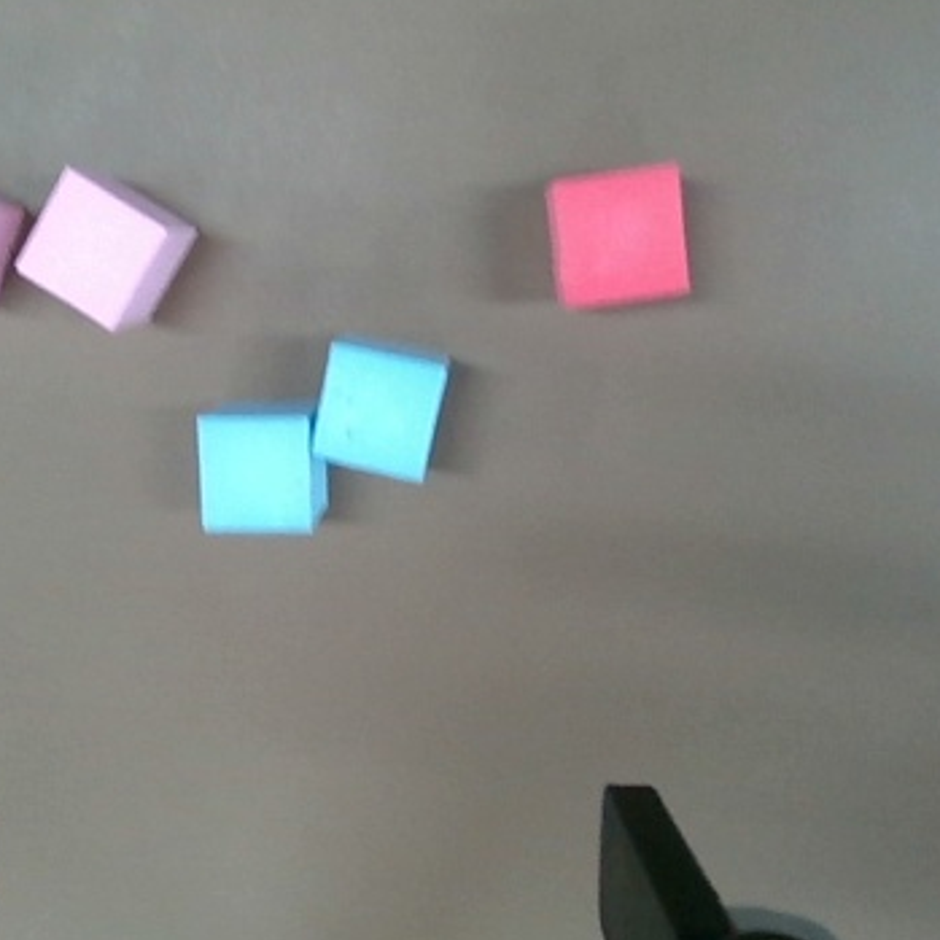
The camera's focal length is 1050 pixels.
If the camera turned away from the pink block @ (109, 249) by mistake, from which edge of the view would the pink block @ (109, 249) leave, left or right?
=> Left.
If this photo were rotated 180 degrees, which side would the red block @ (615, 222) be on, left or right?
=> Left.
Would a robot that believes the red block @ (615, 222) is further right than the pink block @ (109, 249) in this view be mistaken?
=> No.
